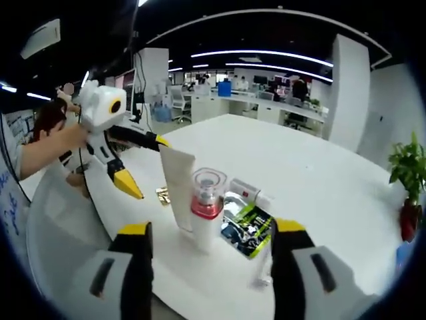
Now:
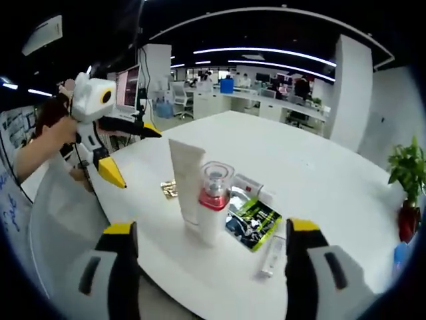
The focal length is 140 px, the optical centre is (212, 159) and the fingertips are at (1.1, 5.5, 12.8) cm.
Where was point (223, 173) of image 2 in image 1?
[215, 181]
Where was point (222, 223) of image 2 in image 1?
[217, 230]
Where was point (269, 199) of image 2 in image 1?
[267, 204]
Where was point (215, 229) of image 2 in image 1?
[210, 236]
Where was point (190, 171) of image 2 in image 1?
[181, 177]
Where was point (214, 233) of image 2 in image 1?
[209, 241]
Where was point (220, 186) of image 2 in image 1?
[212, 194]
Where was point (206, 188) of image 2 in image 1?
[198, 196]
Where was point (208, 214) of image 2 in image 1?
[201, 222]
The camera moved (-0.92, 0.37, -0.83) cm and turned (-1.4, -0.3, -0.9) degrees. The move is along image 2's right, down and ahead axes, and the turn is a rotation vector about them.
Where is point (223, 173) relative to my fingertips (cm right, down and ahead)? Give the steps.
In image 1: (215, 181)
Lens distortion: small
Without the rotation = (215, 181) rotated by (1.4, 0.3, 0.9) degrees = (215, 178)
Disparity in x = 215 − 223 = -8 px, too small to triangulate
Depth ≈ 16.0 cm
Right of the camera ≈ 1.4 cm
Down from the camera ≈ 1.7 cm
Offset = (right, down, depth) − fingertips = (1.4, 1.7, 16.0) − (1.1, 5.5, 12.8) = (0.3, -3.8, 3.2) cm
If I closed now, would that point be between the fingertips? no
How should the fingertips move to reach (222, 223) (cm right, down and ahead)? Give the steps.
In image 1: (217, 230)
Lens distortion: small
Without the rotation = (217, 230) rotated by (1.4, 0.3, 0.9) degrees = (217, 226)
Disparity in x = 217 − 222 = -5 px, too small to triangulate
Depth ≈ 19.9 cm
Right of the camera ≈ 1.6 cm
Down from the camera ≈ 9.8 cm
Offset = (right, down, depth) − fingertips = (1.6, 9.8, 19.9) − (1.1, 5.5, 12.8) = (0.5, 4.3, 7.1) cm
If I closed now, would that point be between the fingertips? no
